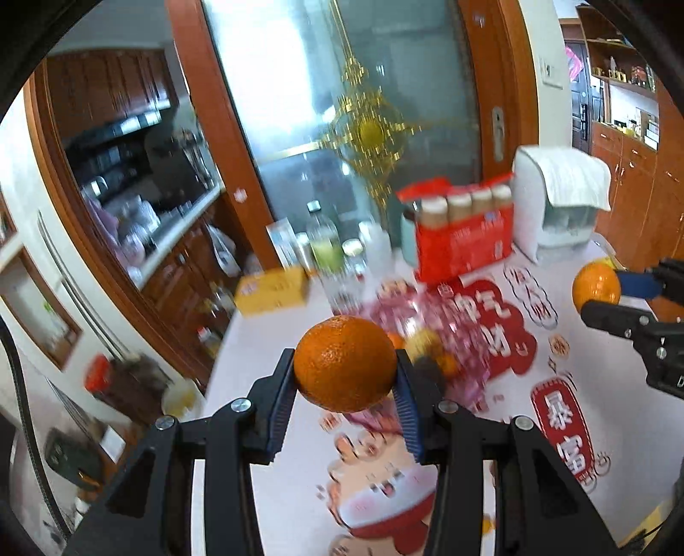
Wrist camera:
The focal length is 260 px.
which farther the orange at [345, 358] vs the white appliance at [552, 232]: the white appliance
